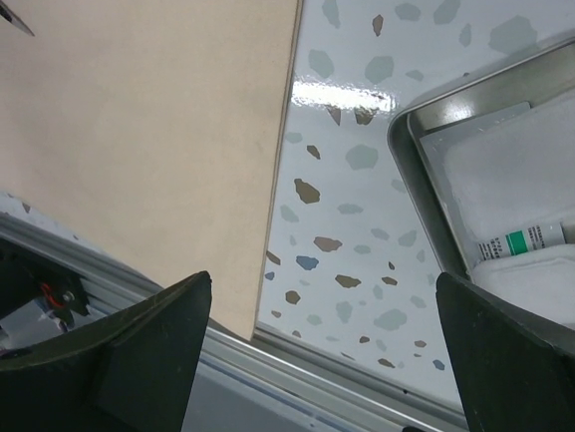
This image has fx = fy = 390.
How far laterally do the gripper fingers have to travel to be aligned with the small shiny rectangular metal tray at pixel (534, 78)?
A. 0.09 metres to the left
B. 0.09 metres to the right
=> B
What's the depth to the small shiny rectangular metal tray at pixel (534, 78)?
A. 0.16 metres
B. 0.32 metres
=> A
